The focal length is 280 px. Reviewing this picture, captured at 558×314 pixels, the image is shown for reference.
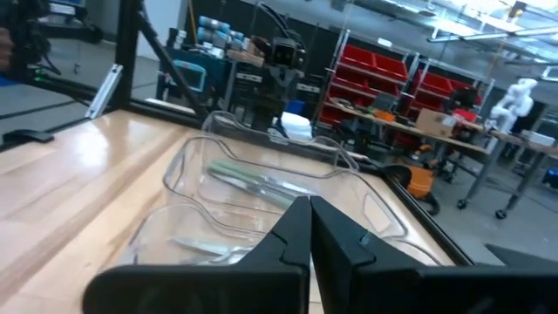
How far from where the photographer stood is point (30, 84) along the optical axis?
0.666 metres

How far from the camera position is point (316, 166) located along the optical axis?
28.38 inches

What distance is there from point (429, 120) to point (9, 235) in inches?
131.40

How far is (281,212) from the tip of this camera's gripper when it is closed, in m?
0.363

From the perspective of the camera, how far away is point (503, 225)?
3.126 meters

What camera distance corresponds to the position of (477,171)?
349.7 centimetres

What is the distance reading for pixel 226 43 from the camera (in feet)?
7.926

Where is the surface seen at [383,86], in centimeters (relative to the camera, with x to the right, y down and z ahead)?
(134.1, -94.1, 371.9)

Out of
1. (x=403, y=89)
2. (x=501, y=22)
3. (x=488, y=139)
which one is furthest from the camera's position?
(x=501, y=22)

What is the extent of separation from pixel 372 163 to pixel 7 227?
758 mm

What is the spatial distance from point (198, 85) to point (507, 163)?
444.3 cm

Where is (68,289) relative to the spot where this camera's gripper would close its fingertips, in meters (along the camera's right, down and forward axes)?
(-0.198, 0.096, 0.137)

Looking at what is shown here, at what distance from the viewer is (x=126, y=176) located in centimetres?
43.1

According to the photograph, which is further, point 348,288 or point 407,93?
point 407,93

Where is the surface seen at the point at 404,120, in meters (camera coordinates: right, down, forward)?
(1.389, -0.424, 3.193)

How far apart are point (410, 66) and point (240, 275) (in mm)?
4291

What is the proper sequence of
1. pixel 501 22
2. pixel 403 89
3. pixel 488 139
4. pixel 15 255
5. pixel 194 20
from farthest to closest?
pixel 501 22
pixel 403 89
pixel 488 139
pixel 194 20
pixel 15 255

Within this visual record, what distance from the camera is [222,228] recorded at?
15.09 inches

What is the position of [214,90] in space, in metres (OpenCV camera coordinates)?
(-0.585, -0.590, 2.455)

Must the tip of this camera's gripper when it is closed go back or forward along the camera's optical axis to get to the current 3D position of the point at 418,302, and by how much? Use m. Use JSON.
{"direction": "back", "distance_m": 0.072}

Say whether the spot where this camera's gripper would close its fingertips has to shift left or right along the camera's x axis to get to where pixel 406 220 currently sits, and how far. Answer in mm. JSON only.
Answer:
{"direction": "right", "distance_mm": 246}

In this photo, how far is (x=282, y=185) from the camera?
1.836ft

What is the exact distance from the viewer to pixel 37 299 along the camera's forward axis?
0.231 metres

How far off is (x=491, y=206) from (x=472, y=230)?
45.10 inches

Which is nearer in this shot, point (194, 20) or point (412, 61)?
point (194, 20)

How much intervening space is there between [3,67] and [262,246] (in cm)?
89.8

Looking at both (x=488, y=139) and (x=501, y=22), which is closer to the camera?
(x=488, y=139)
